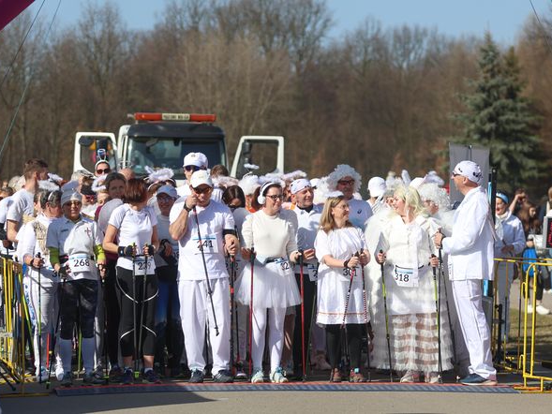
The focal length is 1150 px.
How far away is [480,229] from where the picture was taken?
35.3 ft

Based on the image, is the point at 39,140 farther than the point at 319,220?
Yes

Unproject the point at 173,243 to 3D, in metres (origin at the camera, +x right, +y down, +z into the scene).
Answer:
(-1.03, 0.36, 11.62)

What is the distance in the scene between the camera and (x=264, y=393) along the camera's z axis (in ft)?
33.6

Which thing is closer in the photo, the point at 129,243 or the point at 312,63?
the point at 129,243

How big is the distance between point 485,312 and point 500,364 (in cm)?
70

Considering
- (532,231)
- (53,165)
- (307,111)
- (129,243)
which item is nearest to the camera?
(129,243)

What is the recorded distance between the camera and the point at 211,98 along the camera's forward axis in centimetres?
5352

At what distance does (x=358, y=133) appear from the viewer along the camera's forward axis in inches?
2764

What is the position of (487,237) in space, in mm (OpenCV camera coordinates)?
(2003, 288, 10901)

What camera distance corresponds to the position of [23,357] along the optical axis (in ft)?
34.5

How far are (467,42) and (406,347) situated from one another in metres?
62.6

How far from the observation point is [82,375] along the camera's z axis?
451 inches

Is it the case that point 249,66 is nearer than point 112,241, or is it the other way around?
point 112,241

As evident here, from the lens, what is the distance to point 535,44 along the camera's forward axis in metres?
57.2

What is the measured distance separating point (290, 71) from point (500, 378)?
5104cm

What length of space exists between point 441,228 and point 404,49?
6241 cm

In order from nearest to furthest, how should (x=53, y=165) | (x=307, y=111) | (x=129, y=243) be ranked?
(x=129, y=243), (x=53, y=165), (x=307, y=111)

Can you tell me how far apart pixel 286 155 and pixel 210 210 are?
4827cm

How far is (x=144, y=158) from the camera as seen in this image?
22456mm

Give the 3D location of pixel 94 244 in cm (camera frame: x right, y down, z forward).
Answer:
(-172, 36, 1089)

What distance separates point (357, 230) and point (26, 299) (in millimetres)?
3265

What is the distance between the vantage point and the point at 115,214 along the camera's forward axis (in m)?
10.9
